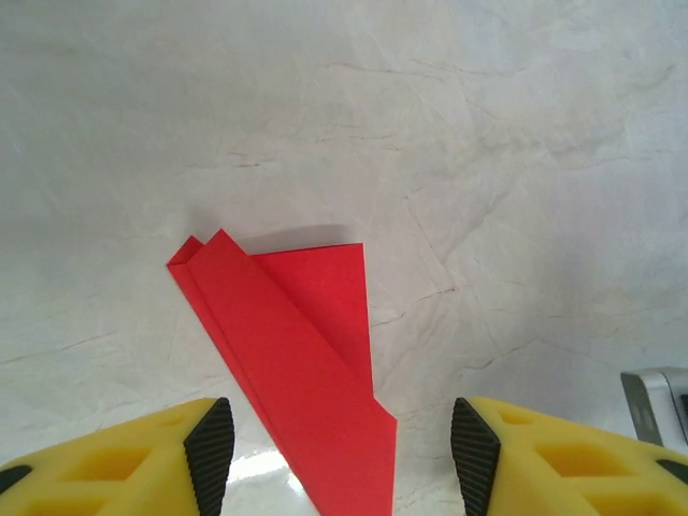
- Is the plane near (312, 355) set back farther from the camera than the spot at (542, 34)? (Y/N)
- N
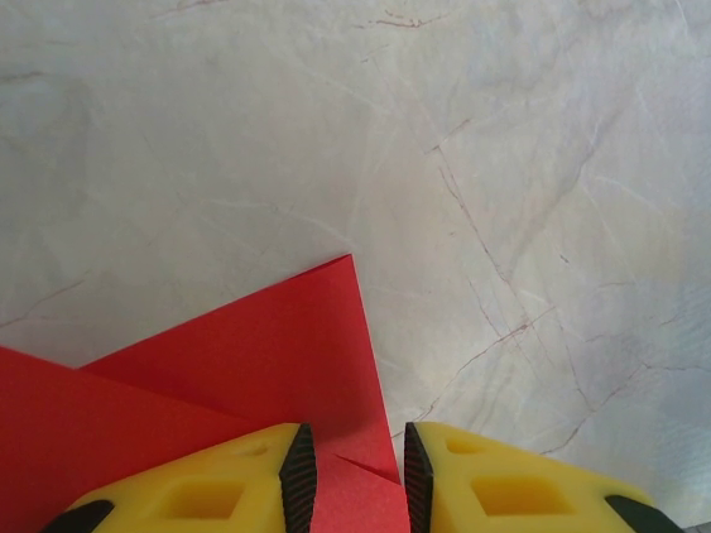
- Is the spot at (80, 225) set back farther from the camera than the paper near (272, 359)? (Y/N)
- N
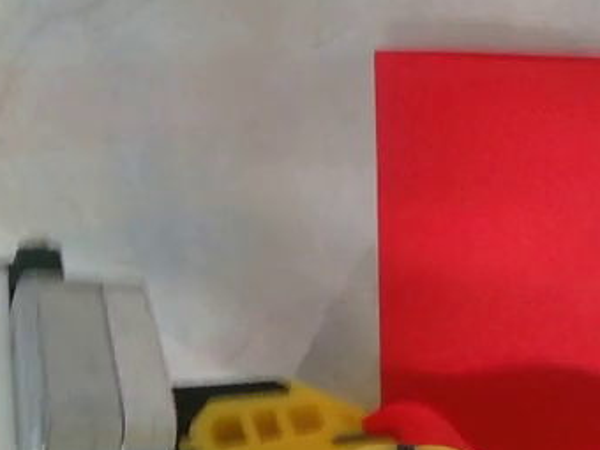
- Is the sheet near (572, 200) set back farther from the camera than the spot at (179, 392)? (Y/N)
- N
